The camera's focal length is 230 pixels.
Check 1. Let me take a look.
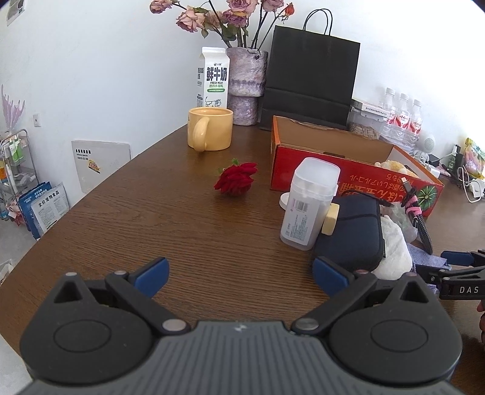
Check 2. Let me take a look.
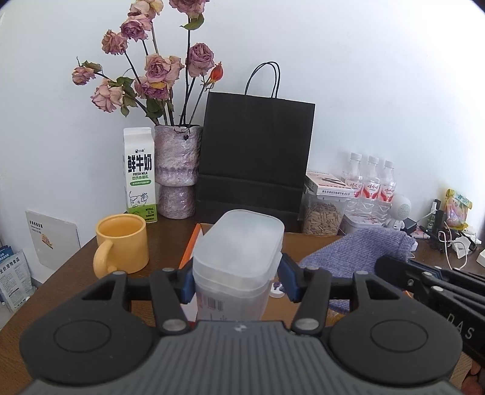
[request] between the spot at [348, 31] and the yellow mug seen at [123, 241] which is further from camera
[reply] The spot at [348, 31] is farther.
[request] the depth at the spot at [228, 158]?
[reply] Around 52.1 cm.
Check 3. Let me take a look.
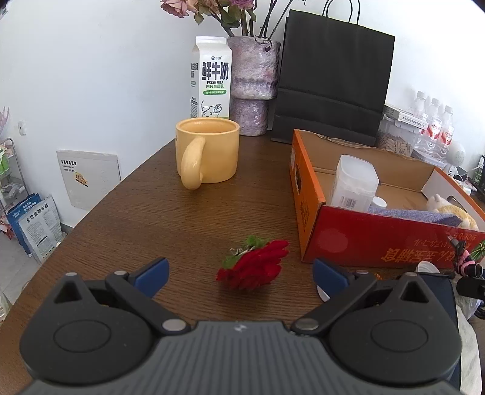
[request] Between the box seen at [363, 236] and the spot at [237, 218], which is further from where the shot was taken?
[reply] The spot at [237, 218] is more distant.
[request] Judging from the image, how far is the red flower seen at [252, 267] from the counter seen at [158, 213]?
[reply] 15.6 cm or so.
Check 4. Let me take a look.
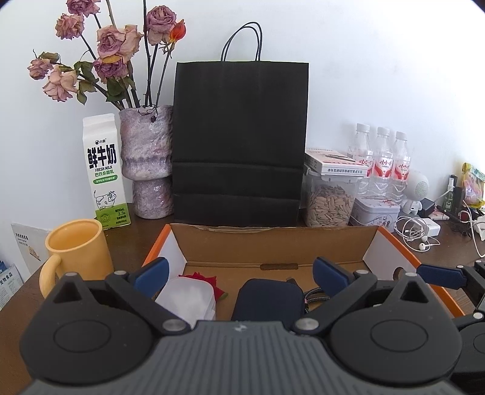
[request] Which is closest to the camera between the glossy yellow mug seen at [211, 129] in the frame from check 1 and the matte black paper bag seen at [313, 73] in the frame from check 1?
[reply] The glossy yellow mug is closer to the camera.
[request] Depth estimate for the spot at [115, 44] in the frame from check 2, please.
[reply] About 35.7 cm.
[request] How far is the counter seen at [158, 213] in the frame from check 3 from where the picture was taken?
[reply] It's 26.3 cm away.
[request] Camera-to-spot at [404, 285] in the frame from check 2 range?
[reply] It's 14.1 cm away.
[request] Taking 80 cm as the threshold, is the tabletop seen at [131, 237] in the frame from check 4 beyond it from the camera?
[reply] no
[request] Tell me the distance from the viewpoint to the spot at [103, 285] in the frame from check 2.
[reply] 7.9 cm or so.
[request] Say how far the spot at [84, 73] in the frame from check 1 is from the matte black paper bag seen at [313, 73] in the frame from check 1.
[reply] About 96.9 cm, straight-line.
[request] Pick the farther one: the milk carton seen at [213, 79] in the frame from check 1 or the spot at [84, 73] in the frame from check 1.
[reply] The spot at [84, 73] in the frame from check 1 is the more distant one.
